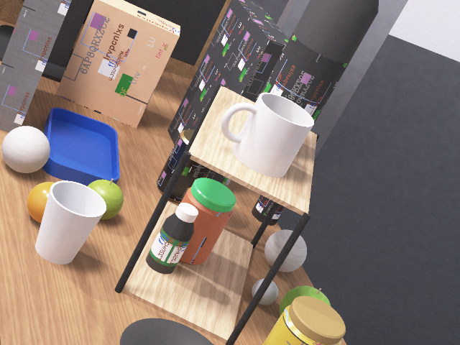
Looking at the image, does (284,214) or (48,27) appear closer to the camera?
(48,27)

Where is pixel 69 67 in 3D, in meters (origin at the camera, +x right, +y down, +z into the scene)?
(-0.295, -0.193, 1.518)

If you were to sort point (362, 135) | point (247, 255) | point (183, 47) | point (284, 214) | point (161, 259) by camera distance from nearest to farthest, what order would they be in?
1. point (161, 259)
2. point (247, 255)
3. point (183, 47)
4. point (284, 214)
5. point (362, 135)

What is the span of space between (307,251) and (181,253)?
172.7 centimetres

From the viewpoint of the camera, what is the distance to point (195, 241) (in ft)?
4.010

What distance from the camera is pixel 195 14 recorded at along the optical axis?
1.656 meters

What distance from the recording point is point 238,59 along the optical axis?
1443 mm

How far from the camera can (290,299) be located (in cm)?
120.9

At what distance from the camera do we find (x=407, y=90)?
5.431 m

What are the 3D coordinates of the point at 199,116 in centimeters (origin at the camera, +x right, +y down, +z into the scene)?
(-5.6, -10.3, 152.7)

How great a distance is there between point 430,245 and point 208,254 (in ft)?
7.662

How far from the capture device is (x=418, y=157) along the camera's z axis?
433.8 centimetres

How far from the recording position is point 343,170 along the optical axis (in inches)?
145.08

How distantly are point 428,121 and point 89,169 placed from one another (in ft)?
12.918

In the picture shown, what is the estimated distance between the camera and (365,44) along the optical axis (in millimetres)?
3178

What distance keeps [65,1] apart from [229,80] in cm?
33.6

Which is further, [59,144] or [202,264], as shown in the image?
[59,144]

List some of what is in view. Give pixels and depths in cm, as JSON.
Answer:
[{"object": "box", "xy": [118, 60], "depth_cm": 151.4}, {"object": "tray", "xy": [80, 148], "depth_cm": 140.8}]
